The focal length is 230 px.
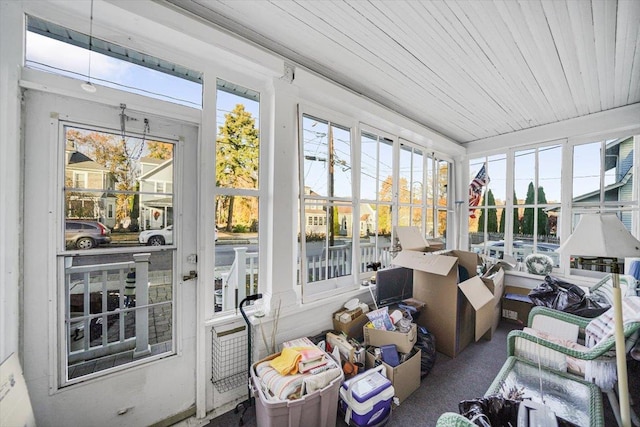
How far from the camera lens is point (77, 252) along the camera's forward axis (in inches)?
53.2

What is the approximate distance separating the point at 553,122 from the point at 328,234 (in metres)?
3.54

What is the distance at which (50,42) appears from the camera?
1.31m

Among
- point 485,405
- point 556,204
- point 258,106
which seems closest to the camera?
point 485,405

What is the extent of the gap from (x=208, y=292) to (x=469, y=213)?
13.9 feet

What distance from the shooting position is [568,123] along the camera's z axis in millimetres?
3137

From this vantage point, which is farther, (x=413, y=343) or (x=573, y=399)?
(x=413, y=343)

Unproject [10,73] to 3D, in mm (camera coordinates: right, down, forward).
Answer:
(-1544, -698, 1164)

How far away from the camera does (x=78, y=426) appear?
1343 millimetres

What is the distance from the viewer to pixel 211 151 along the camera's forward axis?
1.71m

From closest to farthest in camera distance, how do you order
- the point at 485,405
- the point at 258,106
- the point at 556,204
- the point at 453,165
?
the point at 485,405
the point at 258,106
the point at 556,204
the point at 453,165

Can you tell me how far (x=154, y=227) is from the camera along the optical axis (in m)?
1.60

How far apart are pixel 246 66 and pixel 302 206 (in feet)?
3.92

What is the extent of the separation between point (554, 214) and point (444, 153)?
1735 mm

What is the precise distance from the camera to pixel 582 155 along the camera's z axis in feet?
10.2

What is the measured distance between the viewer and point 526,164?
3.54 meters

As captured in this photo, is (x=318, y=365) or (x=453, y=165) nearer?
(x=318, y=365)

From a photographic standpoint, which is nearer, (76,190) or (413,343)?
(76,190)

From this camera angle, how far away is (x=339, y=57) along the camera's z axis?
194 centimetres

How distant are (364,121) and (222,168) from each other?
1.72 meters

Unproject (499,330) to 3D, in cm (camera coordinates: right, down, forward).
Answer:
(228, 148, 296)

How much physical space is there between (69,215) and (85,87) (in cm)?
73

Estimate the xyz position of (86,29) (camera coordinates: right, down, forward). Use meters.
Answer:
(-1.35, -1.07, 1.35)
